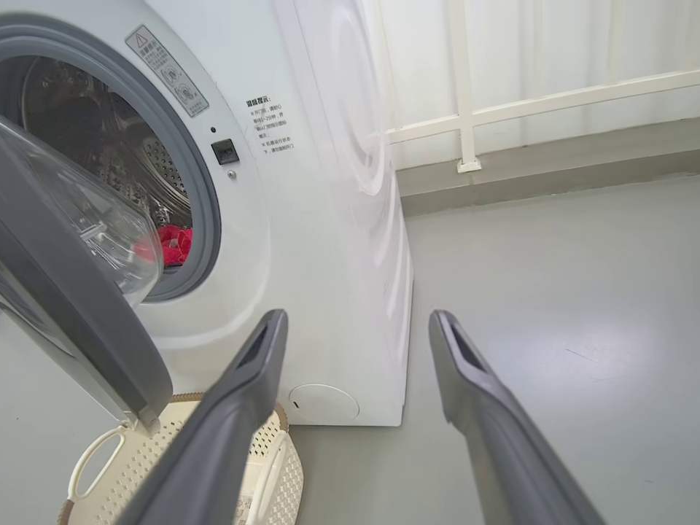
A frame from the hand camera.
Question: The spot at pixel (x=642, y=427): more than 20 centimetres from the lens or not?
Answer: Yep.

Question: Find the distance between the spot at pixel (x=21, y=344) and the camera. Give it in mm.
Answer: I'd estimate 1192 millimetres.

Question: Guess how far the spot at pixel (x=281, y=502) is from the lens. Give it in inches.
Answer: Close to 16.3 inches.

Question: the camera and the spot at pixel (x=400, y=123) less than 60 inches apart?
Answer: Yep.

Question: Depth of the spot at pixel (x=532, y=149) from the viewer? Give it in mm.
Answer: I'd estimate 1259 millimetres.

